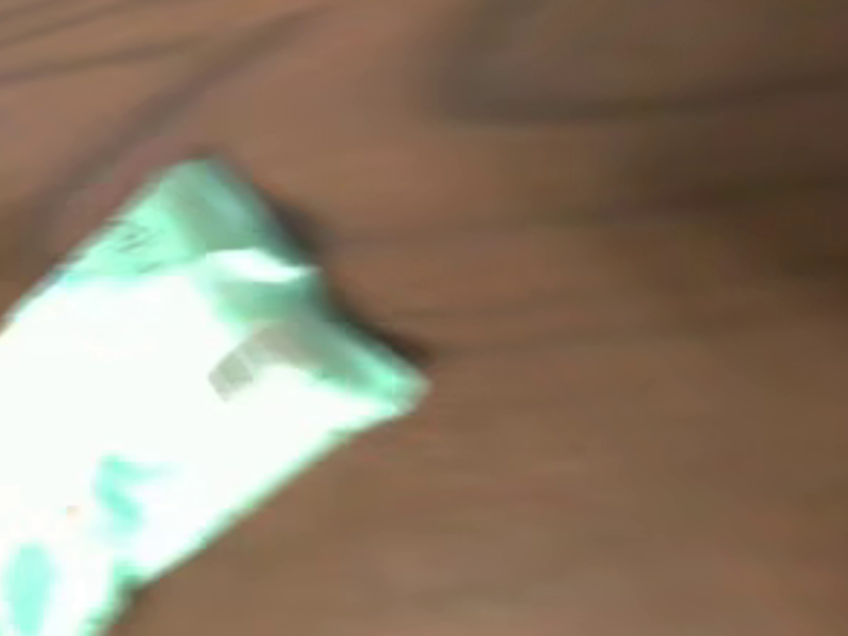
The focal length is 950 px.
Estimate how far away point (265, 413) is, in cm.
20.9
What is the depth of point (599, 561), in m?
0.200
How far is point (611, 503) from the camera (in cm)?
19.9
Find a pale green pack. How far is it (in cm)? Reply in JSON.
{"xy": [175, 378], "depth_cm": 21.3}
